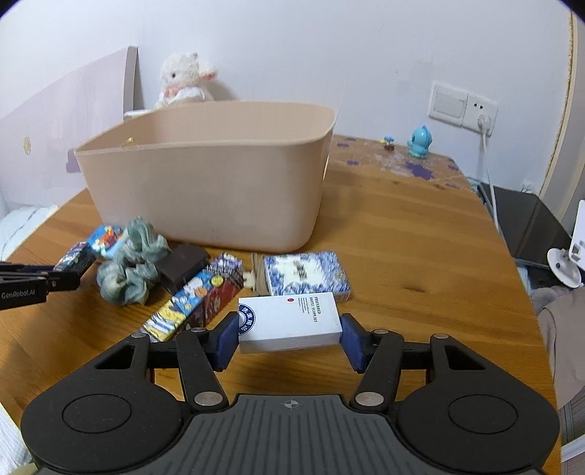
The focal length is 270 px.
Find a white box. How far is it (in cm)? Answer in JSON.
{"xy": [289, 321], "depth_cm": 13.3}
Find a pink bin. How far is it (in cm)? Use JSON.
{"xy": [205, 175], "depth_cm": 20.8}
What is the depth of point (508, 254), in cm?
28.2
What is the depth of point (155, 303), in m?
0.223
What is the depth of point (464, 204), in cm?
37.3
